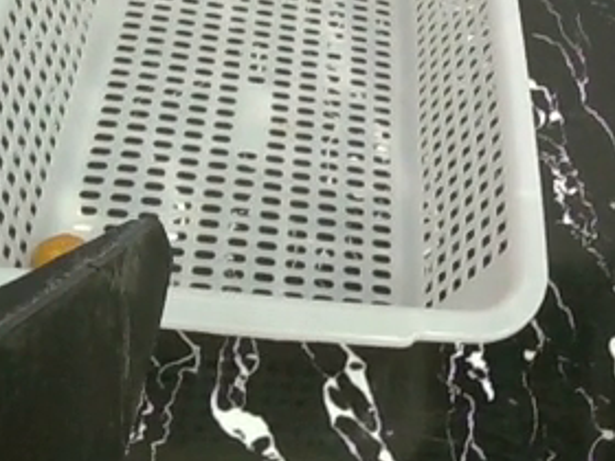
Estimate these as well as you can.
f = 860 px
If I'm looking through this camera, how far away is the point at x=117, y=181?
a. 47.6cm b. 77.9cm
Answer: a
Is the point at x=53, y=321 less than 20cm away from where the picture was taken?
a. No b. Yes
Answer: b
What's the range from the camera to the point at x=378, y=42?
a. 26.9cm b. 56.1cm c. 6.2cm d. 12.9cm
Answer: b
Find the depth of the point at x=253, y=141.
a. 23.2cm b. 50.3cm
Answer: b
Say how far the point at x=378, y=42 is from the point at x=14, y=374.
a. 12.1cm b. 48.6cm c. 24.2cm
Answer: b
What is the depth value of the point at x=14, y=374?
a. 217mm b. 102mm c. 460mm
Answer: b
